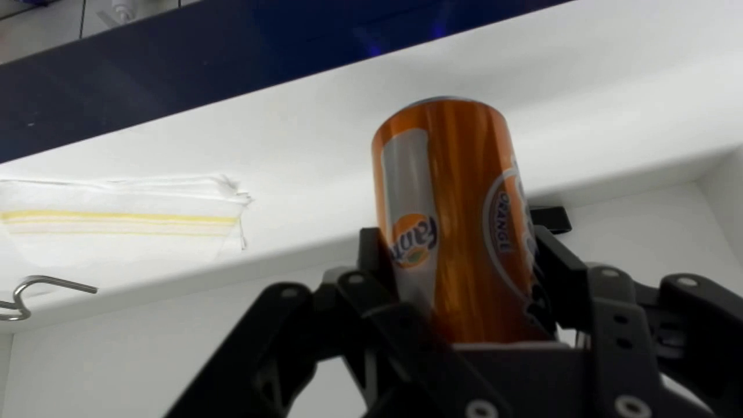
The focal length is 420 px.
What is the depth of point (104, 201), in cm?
27.9
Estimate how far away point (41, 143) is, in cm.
22.7
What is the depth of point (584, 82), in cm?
24.9
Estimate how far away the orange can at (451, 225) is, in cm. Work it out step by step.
Physical size ≈ 5.0 cm
Edge pixels: (384, 238), (528, 211)
Size in pixels = √((528 - 384)² + (238 - 211)²) = 147 px
Distance = focal length · physical size / size in pixels = 420 · 5.0 / 147 = 14.3 cm
